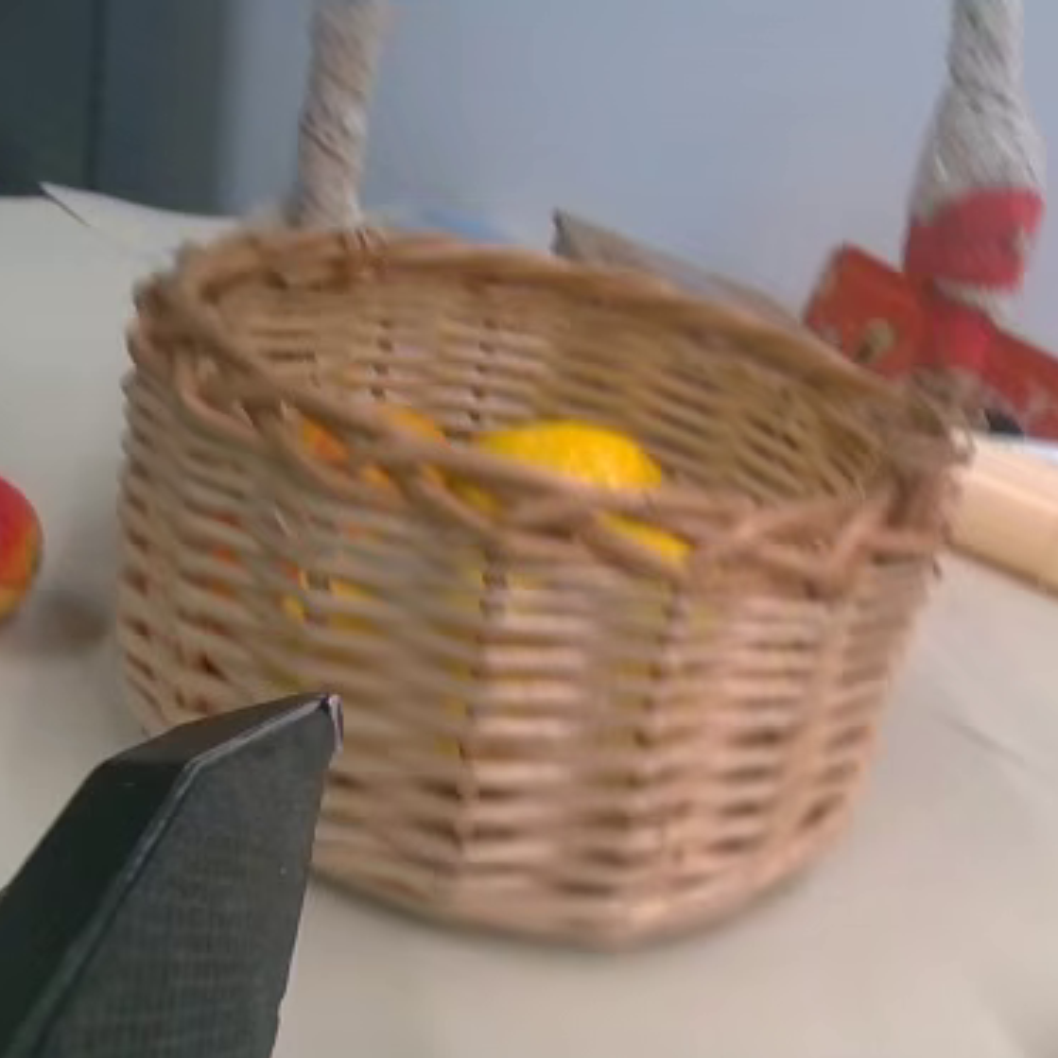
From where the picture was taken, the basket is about 218 millimetres away.
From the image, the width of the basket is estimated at 173 millimetres.
